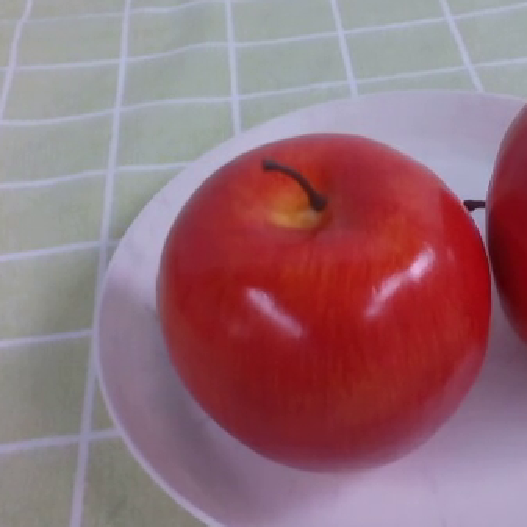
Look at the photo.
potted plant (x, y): Not in the image
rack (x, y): Not in frame
